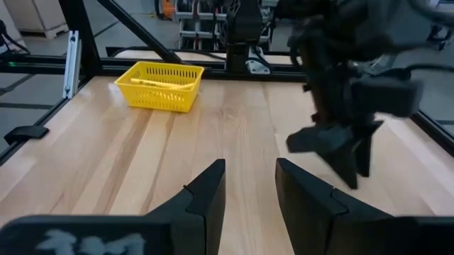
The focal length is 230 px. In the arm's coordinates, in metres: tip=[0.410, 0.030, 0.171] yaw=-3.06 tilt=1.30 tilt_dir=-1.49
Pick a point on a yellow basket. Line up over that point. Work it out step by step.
Yellow basket: pixel (171, 75)
Where the gripper would land: below the picture
Offset right in the picture ≈ -0.137 m
Offset up in the picture ≈ 0.406 m
Picture right, in the arm's axes = (cos(yaw), sin(yaw)) = (cos(-3.06), sin(-3.06)) = (-0.997, -0.082)
Picture up, in the arm's axes = (-sin(yaw), cos(yaw)) = (0.082, -0.997)
Move = offset right * picture right + offset up * picture up = -0.137 * (-0.997, -0.082) + 0.406 * (0.082, -0.997) = (0.170, -0.394) m
New position = tip + move = (0.410, 0.030) + (0.170, -0.394) = (0.580, -0.364) m
Length of the move = sqrt(0.170^2 + (-0.394)^2) = 0.429 m
Lined up before moving (within 0.02 m)? 0.429 >= 0.02, so no
